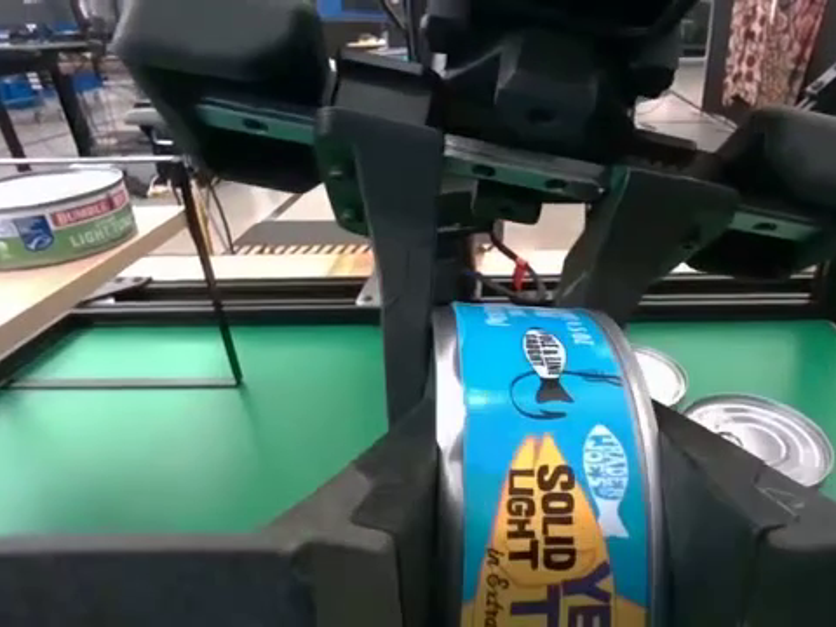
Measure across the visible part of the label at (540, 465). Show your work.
Actual size ≈ 2.6 cm
Edge pixels: (464, 467), (641, 463)
Size in the image = sqrt((641 - 464)^2 + (467 - 463)^2) = 177 px
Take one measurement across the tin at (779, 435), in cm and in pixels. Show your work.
Actual size ≈ 7.8 cm
Edge pixels: (712, 396), (831, 466)
Size in the image = sqrt((831 - 712)^2 + (466 - 396)^2) = 138 px
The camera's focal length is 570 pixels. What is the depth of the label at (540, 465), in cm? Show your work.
Depth = focal length * actual size / size in the image = 570 * 2.6 / 177 = 8.4 cm
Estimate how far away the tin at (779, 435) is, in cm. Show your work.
Depth = focal length * actual size / size in the image = 570 * 7.8 / 138 = 32.2 cm
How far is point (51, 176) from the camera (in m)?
0.326
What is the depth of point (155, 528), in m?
0.325
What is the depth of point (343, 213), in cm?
15.8
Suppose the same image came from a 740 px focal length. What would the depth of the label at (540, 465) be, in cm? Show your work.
Depth = focal length * actual size / size in the image = 740 * 2.6 / 177 = 10.9 cm
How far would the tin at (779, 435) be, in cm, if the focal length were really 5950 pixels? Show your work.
Depth = focal length * actual size / size in the image = 5950 * 7.8 / 138 = 336.3 cm
